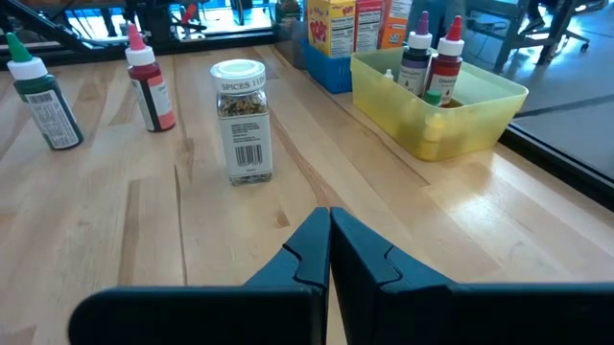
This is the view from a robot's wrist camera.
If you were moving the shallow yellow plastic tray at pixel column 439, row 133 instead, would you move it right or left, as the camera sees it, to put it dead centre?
Left.

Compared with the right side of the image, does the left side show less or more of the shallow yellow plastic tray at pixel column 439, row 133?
Less.

